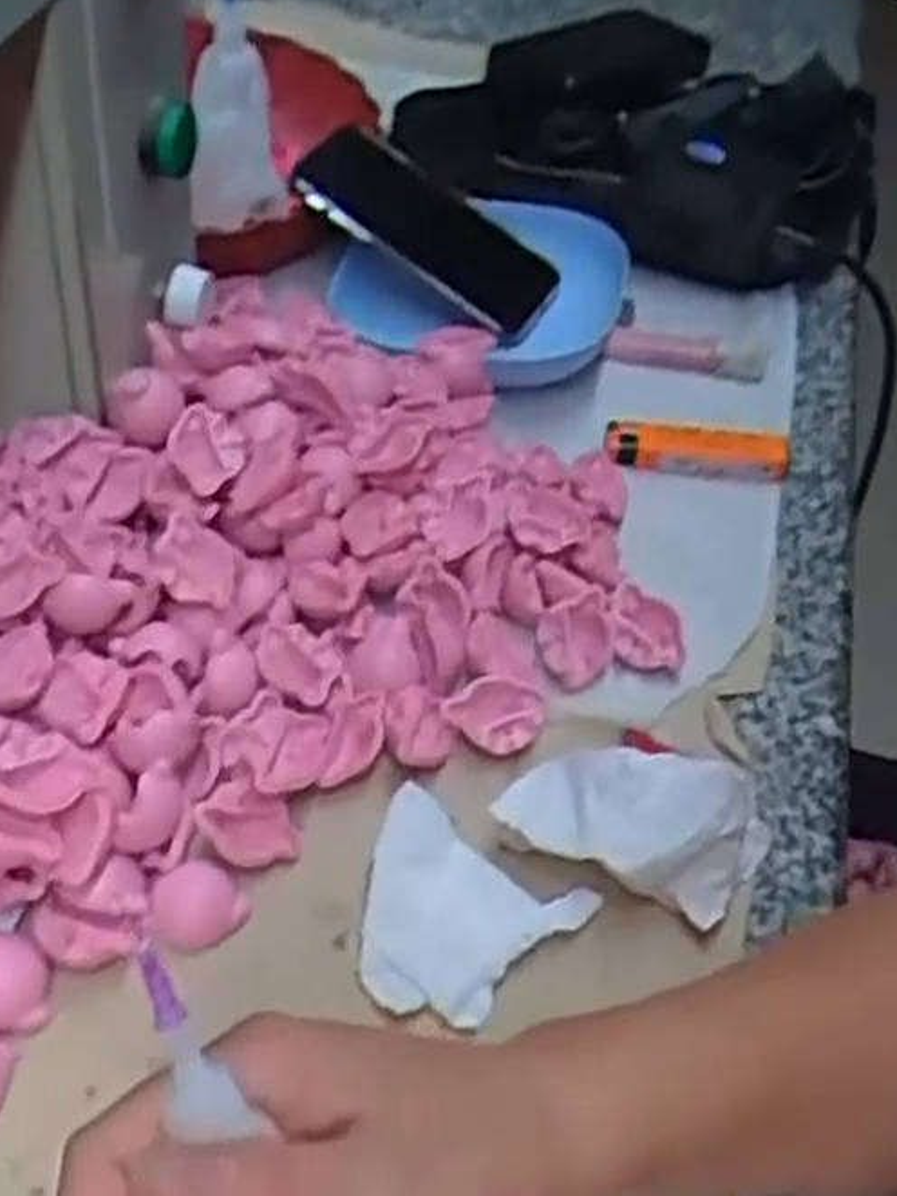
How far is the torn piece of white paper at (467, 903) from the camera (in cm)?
42.8
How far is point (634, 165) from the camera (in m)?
0.765
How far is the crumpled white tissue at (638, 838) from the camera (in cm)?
43.8
